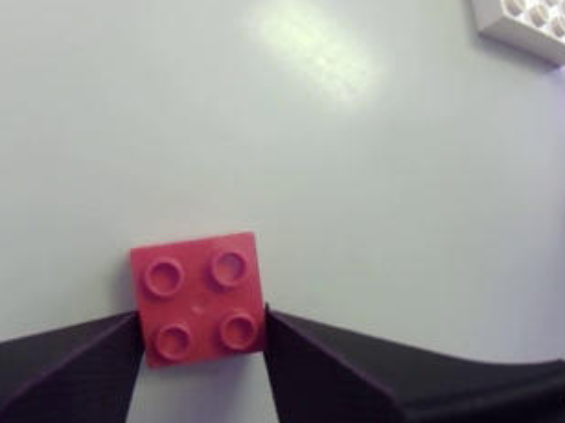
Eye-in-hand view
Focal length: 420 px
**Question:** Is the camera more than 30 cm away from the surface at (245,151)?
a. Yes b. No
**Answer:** b

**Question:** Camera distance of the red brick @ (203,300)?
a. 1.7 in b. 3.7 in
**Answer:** b

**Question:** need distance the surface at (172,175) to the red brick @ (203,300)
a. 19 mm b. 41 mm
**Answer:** b

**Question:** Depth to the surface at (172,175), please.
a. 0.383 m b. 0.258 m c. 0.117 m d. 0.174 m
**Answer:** c

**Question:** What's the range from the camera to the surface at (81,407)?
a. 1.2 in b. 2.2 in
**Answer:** b

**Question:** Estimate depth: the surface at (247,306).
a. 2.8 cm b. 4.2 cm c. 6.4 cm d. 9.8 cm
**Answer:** d

